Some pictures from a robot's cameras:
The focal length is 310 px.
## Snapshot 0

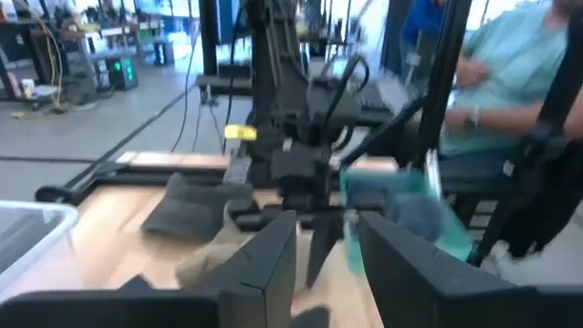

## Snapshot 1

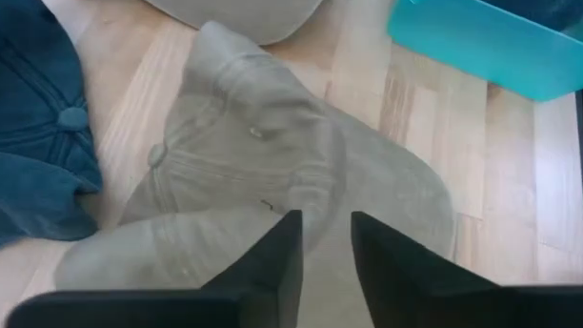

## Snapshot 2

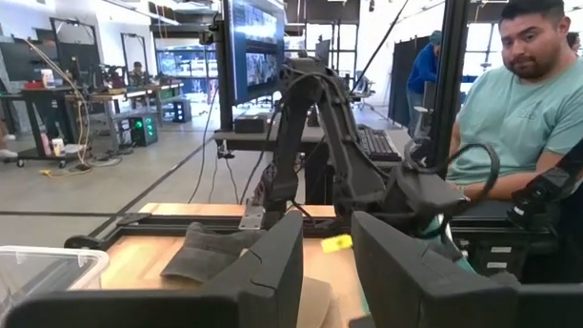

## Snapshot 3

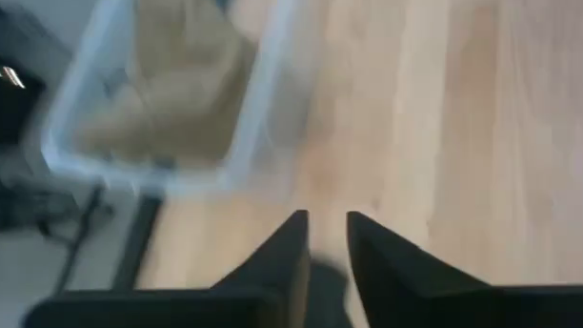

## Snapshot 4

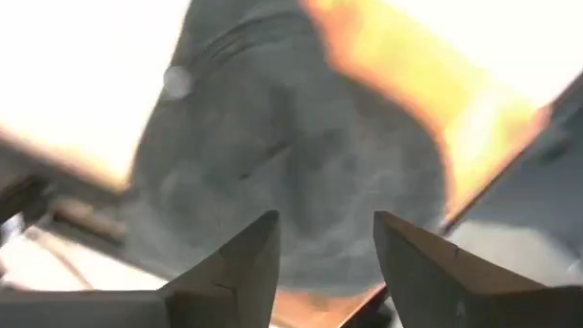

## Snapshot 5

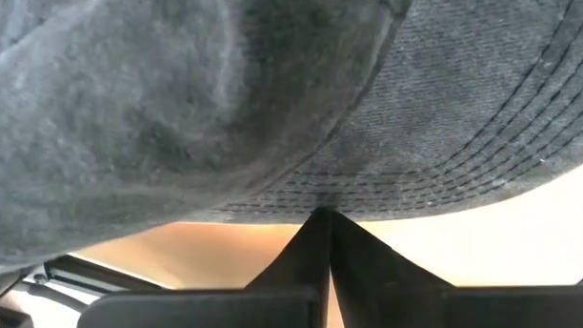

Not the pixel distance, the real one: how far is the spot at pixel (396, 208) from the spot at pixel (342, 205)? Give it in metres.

Between the spot at pixel (396, 208) and the spot at pixel (342, 205), the distance is 0.02m.

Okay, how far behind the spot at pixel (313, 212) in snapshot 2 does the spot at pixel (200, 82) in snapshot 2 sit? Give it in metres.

Measured from the camera, the spot at pixel (200, 82) in snapshot 2 sits behind the spot at pixel (313, 212) in snapshot 2 by 4.40m.

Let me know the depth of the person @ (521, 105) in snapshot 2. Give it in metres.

Measured from the camera, the person @ (521, 105) in snapshot 2 is 0.93m away.

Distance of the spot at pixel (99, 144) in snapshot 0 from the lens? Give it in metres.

The depth of the spot at pixel (99, 144) in snapshot 0 is 2.94m.

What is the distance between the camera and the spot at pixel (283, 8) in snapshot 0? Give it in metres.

Measured from the camera, the spot at pixel (283, 8) in snapshot 0 is 0.48m away.

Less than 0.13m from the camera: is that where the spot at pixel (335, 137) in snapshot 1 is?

no

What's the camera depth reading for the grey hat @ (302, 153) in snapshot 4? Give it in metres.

The camera depth at the grey hat @ (302, 153) in snapshot 4 is 0.25m.

